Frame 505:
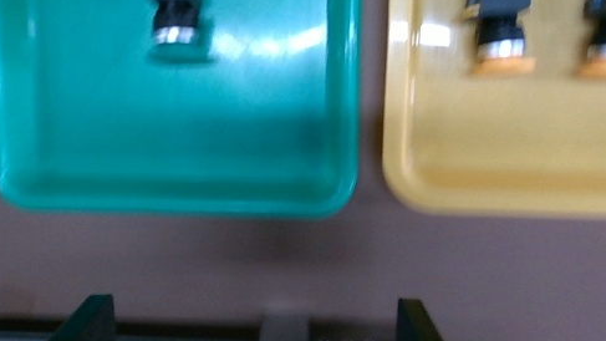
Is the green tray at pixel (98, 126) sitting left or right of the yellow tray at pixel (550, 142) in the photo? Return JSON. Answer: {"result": "left"}
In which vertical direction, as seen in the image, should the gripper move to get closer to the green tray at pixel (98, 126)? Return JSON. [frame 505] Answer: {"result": "up"}
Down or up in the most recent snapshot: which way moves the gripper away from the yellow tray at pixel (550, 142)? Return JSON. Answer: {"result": "down"}
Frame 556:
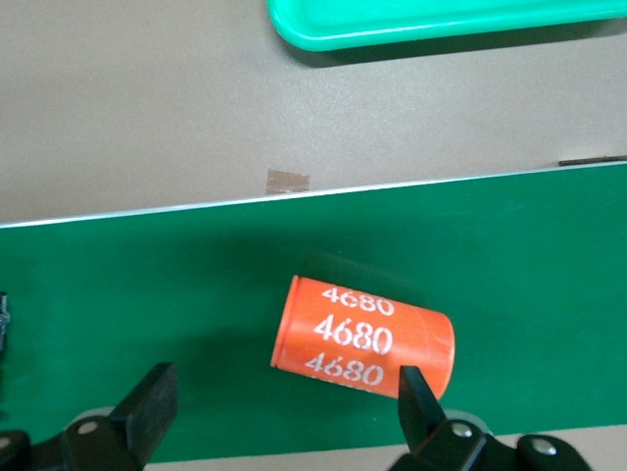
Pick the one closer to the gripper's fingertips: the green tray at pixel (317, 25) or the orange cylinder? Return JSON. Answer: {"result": "orange cylinder"}
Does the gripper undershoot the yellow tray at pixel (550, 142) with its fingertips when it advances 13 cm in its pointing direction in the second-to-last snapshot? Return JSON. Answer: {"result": true}
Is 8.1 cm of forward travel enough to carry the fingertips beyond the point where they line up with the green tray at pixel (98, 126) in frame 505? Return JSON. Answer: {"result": false}
